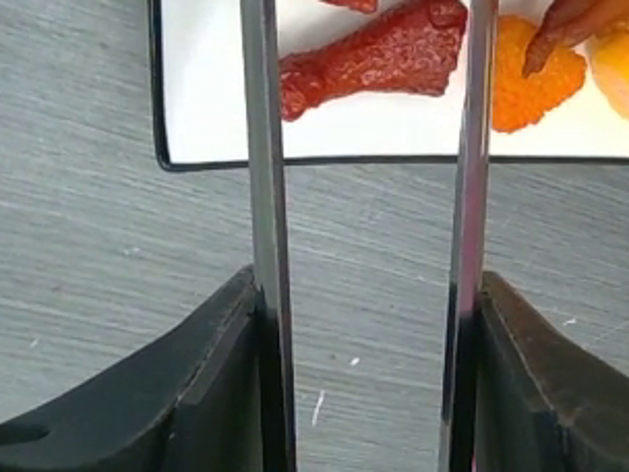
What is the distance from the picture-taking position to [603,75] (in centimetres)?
24.2

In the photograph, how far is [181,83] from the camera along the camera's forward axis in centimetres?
22.6

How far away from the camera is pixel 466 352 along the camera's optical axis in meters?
0.13

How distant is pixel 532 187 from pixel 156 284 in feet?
0.45

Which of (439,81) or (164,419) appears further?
(439,81)

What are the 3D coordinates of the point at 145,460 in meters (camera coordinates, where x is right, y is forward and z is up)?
(-0.014, 0.068, -0.018)

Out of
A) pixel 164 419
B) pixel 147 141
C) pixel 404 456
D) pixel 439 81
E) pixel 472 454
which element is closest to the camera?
pixel 164 419

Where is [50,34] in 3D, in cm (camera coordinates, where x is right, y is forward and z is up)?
(-7.5, 23.7, 5.8)

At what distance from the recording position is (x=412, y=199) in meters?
0.28

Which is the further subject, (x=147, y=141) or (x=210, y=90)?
(x=147, y=141)

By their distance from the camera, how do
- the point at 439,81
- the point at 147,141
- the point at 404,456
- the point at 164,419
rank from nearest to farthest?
the point at 164,419
the point at 439,81
the point at 147,141
the point at 404,456

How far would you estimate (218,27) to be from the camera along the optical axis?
0.734 feet

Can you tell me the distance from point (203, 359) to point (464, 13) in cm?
15.3

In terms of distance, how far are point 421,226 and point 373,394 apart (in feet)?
0.24

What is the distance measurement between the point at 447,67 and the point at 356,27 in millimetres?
28

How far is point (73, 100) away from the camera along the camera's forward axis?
24.7 cm

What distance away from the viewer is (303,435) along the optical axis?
1.066 ft

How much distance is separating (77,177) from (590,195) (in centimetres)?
17.8

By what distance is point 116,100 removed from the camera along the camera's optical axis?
24.9 centimetres

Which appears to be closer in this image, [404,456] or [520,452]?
[520,452]

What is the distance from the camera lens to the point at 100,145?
25.5 cm

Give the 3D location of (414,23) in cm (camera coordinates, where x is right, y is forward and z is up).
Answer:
(2.8, 21.9, 5.8)

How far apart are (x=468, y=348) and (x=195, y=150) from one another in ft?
0.42
